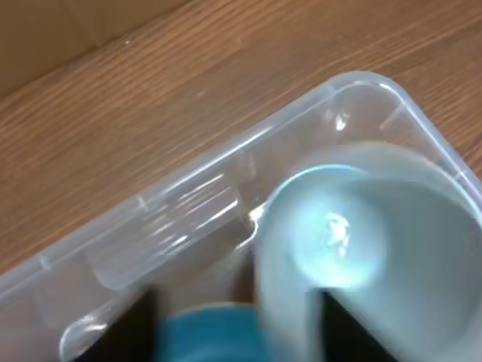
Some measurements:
Measured left/right from the fingertips, the container at [169, 240] sits 0.04 m left.
The gripper's remaining advance to be level with the container at [169, 240] is 0.10 m.
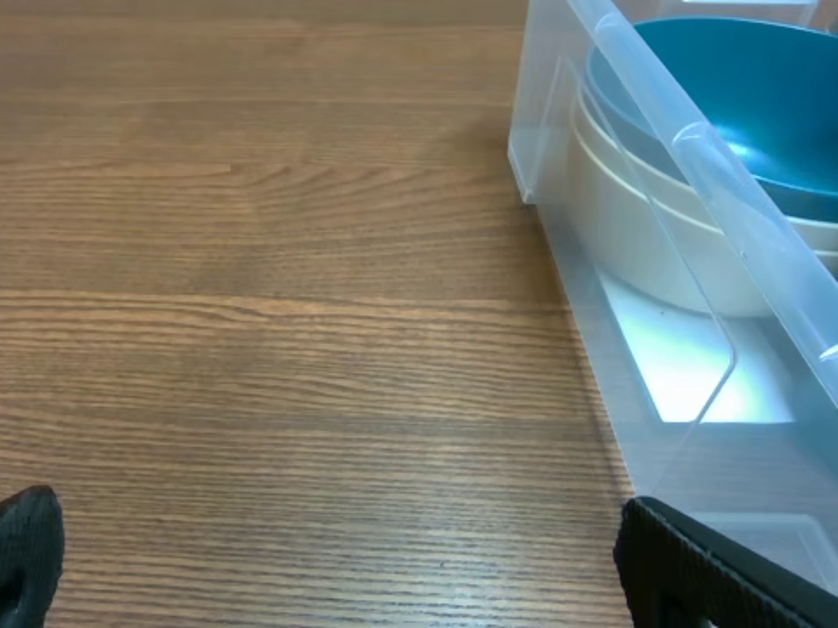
Measured left/right from the fingertips, the bowl at [793, 89] sits 0.25 m right.
The gripper's remaining advance to be level with the container at [751, 400] is 0.15 m.
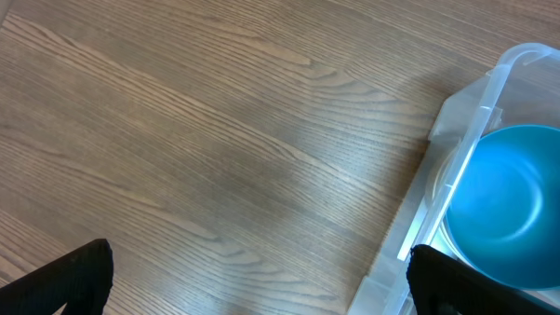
Measured left/right from the fingertips, the container at [511, 99] sits 0.30 m right.
The gripper's remaining advance to be level with the bowl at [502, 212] is 0.23 m.
